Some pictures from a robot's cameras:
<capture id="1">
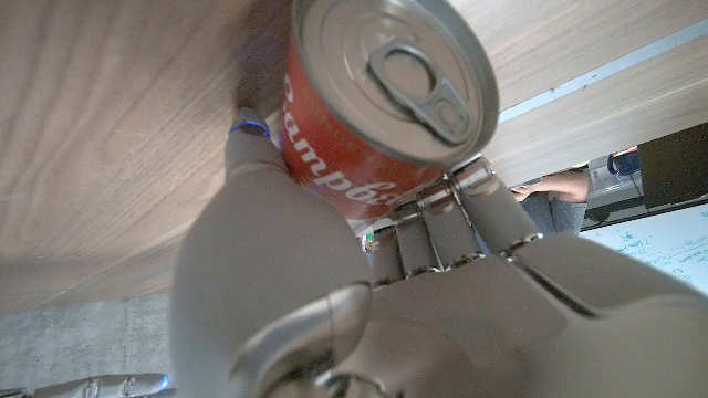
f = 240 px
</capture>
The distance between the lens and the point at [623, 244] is 1.45 m.
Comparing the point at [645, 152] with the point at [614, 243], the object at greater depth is the point at [614, 243].
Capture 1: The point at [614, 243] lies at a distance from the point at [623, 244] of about 0.04 m.
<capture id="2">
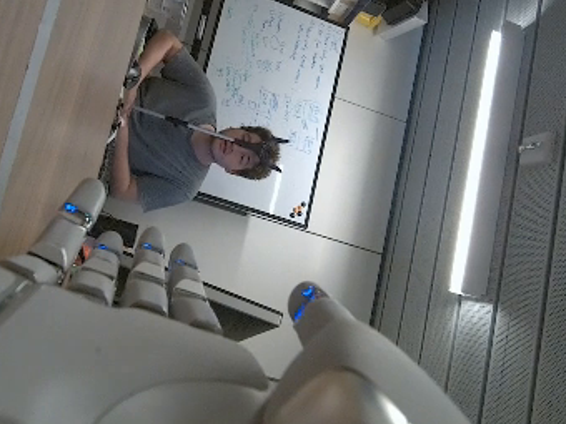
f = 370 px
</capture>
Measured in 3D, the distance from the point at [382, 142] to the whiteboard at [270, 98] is 0.91 m.
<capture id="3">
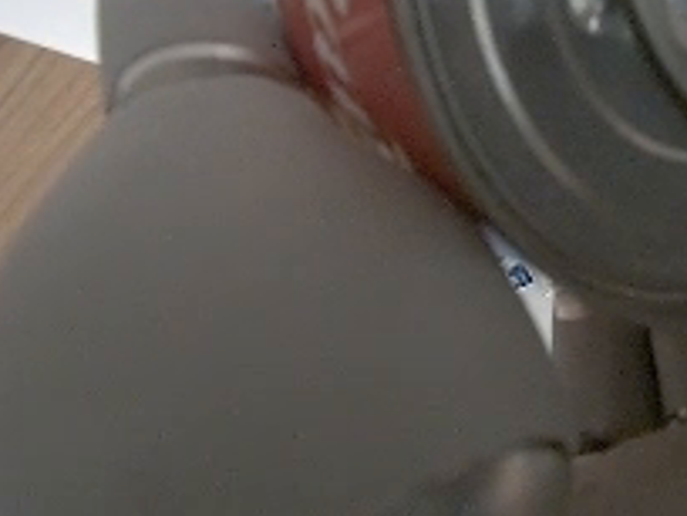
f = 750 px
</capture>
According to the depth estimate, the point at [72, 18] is 0.22 m from the camera.
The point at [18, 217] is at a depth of 0.33 m.
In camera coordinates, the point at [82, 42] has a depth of 0.23 m.
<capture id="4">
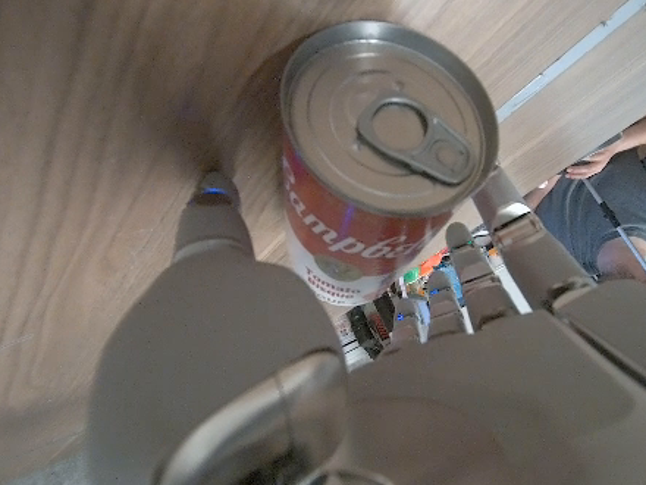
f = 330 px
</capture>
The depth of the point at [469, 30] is 0.13 m.
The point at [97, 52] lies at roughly 0.09 m from the camera.
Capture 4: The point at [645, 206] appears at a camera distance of 0.99 m.
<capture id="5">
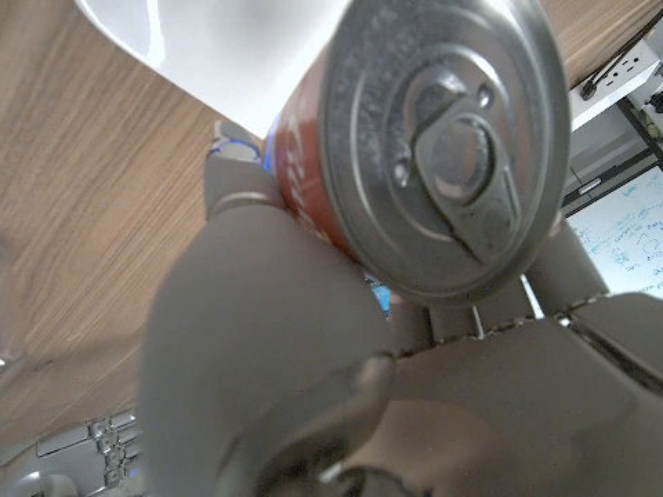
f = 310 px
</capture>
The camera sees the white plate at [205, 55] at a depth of 0.21 m.
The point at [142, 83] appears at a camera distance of 0.23 m.
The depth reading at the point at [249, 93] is 0.24 m.
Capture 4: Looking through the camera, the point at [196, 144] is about 0.13 m away.
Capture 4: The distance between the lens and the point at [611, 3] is 0.15 m.
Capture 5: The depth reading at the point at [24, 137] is 0.23 m.
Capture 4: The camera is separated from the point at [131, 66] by 0.10 m.
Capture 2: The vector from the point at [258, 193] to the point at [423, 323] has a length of 1.11 m.
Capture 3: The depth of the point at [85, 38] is 0.23 m.
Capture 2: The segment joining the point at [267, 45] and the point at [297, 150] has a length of 0.61 m.
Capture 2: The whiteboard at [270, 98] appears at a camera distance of 2.22 m.
